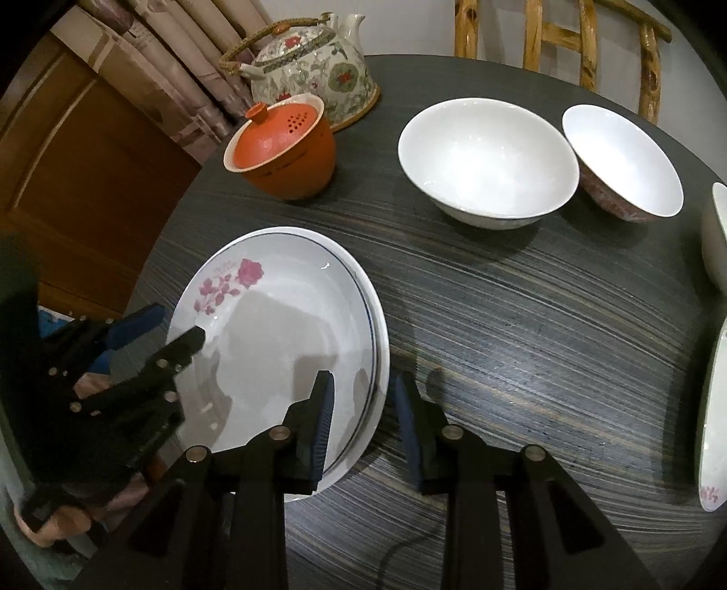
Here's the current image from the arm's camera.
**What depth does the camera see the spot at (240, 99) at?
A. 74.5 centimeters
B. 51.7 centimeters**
B

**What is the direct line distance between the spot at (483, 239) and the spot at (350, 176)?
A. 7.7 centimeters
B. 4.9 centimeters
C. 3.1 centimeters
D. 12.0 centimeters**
D

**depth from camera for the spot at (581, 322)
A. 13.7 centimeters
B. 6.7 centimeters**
A

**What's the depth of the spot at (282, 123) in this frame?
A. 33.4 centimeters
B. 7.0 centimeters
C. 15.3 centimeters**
C

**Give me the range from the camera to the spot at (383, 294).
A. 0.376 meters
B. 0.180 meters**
B

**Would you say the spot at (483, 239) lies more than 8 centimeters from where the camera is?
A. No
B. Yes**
B

